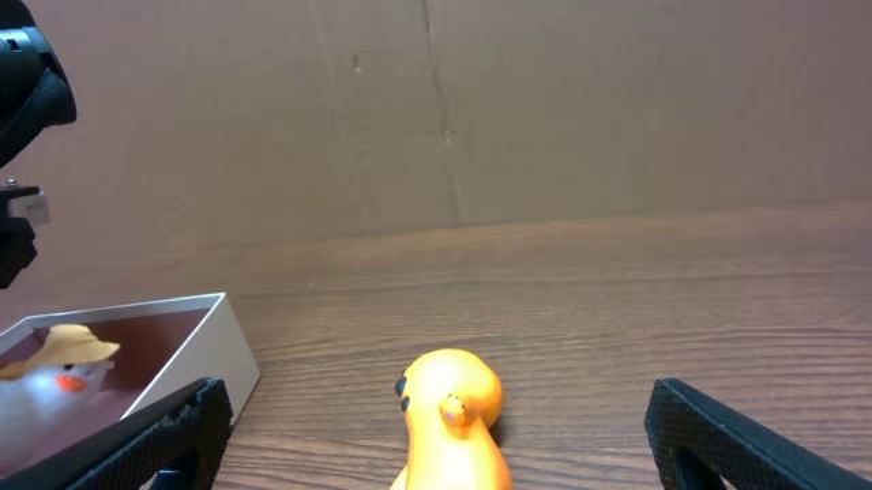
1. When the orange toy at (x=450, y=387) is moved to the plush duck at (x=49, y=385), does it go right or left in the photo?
Left.
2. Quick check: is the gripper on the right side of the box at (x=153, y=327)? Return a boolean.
True
